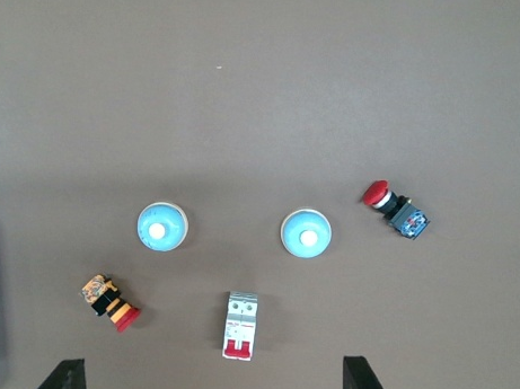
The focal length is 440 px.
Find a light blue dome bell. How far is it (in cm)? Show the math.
Pixel: (161, 221)
Opposite edges: (138, 226), (187, 226)
Span in the image = 187 − 138 = 49 px
Real span ≈ 6.1 cm
Distance = focal length × real span / span in the image = 440 × 6.1 / 49 = 54.8 cm
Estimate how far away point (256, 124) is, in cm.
55.4
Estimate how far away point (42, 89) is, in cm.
55.7
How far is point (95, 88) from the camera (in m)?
0.56
